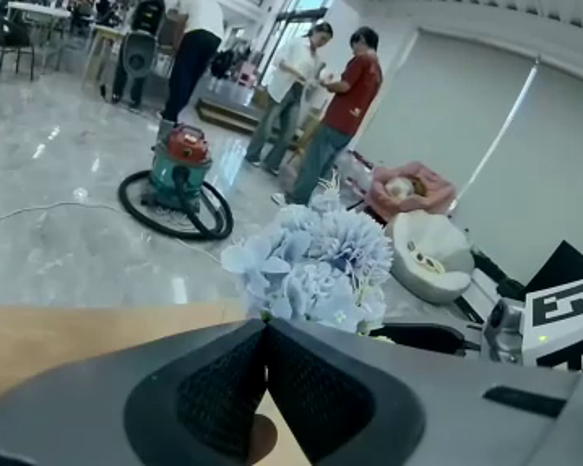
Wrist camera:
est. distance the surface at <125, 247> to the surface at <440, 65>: 12 ft
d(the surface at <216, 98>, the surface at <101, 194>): 10 ft
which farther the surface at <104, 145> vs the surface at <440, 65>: the surface at <440, 65>
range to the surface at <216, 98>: 11 ft
